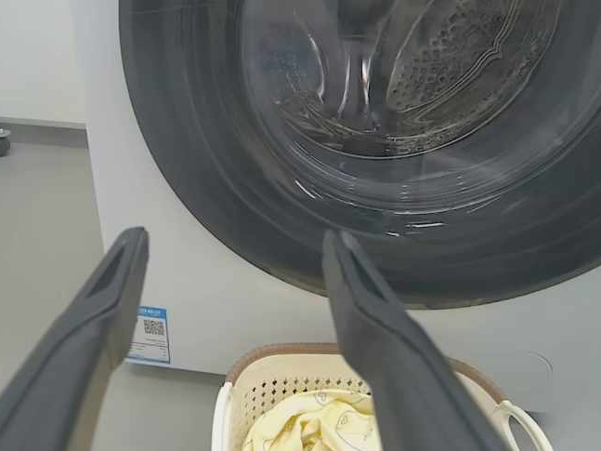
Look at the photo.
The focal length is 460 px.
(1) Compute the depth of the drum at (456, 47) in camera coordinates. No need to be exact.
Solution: 39 cm.
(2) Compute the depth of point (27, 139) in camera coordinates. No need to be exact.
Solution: 111 cm.
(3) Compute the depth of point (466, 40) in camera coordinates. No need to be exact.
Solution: 39 cm.
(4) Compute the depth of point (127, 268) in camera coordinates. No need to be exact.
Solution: 9 cm.
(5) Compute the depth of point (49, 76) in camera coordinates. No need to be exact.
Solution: 101 cm.
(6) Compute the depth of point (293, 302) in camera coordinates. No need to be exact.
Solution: 51 cm.
